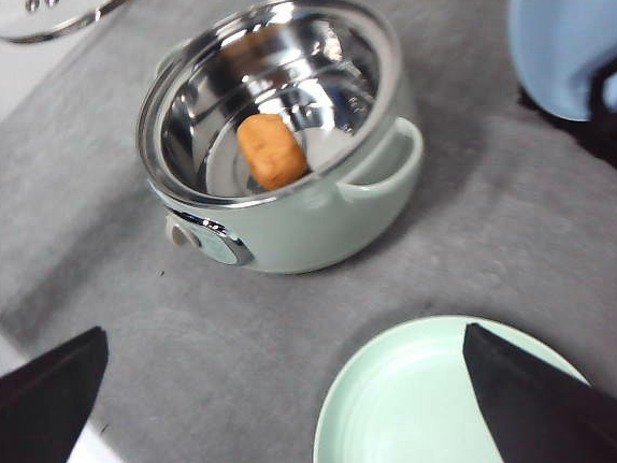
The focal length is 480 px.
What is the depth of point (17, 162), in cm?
72.5
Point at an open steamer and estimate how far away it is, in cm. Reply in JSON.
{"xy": [298, 231], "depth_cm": 37.7}
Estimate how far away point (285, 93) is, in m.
0.496
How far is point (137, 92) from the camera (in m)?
0.713
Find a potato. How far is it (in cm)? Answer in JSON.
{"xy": [273, 150], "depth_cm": 42.3}
